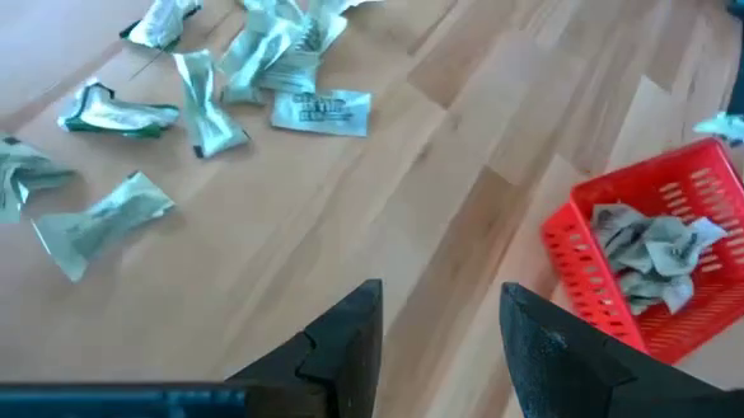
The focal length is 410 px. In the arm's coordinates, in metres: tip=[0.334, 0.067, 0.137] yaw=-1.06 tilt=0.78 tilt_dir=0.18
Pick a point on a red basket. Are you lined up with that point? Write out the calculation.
Red basket: pixel (684, 184)
Spot straight below the gripper: (352, 353)
Gap right in the image: about 0.252 m
Gap up in the image: about 0.133 m
Image right, in the arm's axes = (cos(yaw), sin(yaw)) = (cos(-1.06), sin(-1.06)) = (0.489, -0.872)
Image up, in the arm's axes = (-sin(yaw), cos(yaw)) = (0.872, 0.489)
Move = gap right * image right + gap up * image up = 0.252 * (0.489, -0.872) + 0.133 * (0.872, 0.489) = (0.239, -0.155) m
New position = tip + move = (0.334, 0.067) + (0.239, -0.155) = (0.573, -0.088) m
Length of the move = sqrt(0.239^2 + (-0.155)^2) = 0.285 m
Lined up (within 0.02 m)? 0.285 >= 0.02, so no
